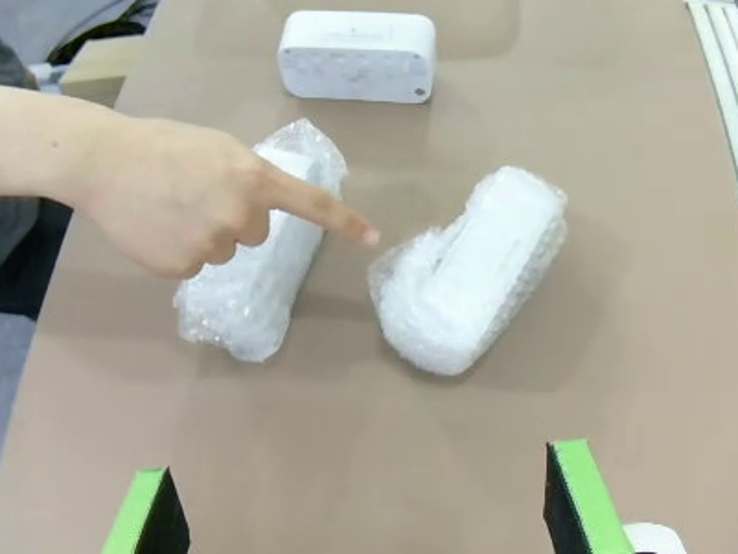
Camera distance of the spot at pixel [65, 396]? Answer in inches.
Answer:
About 19.3 in from the camera.
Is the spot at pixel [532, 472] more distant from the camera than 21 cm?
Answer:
yes
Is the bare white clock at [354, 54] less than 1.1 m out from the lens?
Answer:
yes
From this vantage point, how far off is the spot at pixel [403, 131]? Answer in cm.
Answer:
58.4 cm.
